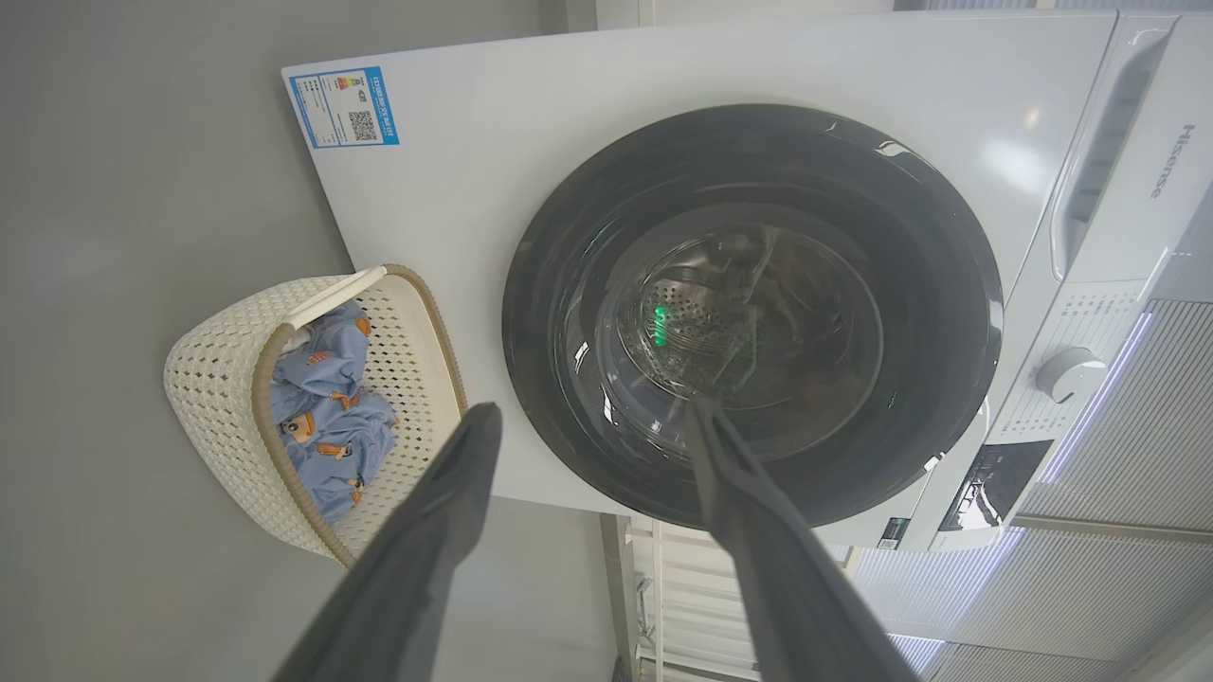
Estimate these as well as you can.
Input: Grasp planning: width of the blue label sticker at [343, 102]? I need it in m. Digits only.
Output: 0.067
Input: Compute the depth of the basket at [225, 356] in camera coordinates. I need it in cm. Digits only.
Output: 36.0
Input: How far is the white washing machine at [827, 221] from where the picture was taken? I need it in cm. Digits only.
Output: 39.6
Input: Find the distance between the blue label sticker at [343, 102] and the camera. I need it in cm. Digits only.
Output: 44.2
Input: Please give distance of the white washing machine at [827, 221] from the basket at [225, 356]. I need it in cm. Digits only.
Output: 49.8
